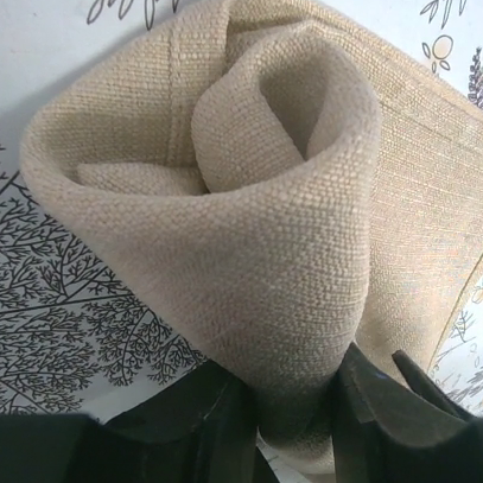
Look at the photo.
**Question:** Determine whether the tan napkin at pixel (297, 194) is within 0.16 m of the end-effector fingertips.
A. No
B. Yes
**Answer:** B.

